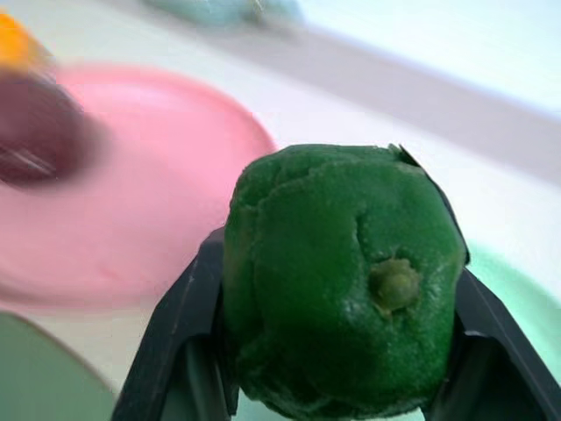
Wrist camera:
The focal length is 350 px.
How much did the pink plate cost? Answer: I can't tell what the pink plate cost from the picture.
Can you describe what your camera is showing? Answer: A lumpy dark green object, perhaps a toy vegetable, is between black gripper fingers, with a pink plate holding a dark purple item and other green items blurred on a white surface behind it.
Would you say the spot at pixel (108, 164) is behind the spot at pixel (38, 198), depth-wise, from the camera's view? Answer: Yes.
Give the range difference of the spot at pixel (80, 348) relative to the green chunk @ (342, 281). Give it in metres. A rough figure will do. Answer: 0.08
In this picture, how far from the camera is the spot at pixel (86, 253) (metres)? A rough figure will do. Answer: 0.17
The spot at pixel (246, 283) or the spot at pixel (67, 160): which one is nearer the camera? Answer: spot at pixel (246, 283)
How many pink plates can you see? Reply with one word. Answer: One
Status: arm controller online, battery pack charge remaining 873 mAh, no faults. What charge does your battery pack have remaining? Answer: My battery pack has 873 mAh remaining.
